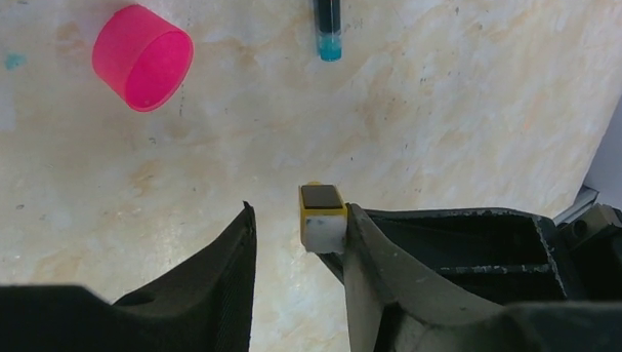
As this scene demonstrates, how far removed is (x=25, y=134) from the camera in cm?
13.5

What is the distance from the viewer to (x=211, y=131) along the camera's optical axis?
0.177m

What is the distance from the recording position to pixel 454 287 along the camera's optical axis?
3.26 inches

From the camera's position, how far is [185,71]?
0.413 ft

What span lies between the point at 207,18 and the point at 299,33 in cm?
4.2

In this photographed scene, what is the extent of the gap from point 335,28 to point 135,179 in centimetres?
10.0

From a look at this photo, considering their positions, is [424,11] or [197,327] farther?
[424,11]

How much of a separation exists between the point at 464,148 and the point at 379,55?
13.1 cm

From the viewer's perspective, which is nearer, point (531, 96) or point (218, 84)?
point (218, 84)

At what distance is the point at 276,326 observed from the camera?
0.272 meters

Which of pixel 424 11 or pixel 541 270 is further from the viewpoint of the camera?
pixel 424 11

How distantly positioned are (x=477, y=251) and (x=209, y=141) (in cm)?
11.1

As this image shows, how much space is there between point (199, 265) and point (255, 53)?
0.103 meters

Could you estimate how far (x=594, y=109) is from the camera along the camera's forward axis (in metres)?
0.452

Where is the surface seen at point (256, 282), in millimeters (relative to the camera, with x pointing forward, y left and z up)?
(240, 29, -57)

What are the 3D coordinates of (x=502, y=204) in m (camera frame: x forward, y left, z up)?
(0.412, -0.177, -0.026)

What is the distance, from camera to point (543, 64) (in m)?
0.333

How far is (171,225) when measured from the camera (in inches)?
7.34

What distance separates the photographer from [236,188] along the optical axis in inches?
7.85

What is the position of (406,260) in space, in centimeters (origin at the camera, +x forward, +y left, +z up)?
(9.7, -2.1, -1.8)

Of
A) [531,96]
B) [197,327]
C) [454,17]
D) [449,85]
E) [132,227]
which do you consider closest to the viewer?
[197,327]

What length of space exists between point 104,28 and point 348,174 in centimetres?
14.9

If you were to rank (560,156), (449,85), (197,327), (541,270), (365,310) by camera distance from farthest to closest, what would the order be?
1. (560,156)
2. (449,85)
3. (541,270)
4. (365,310)
5. (197,327)
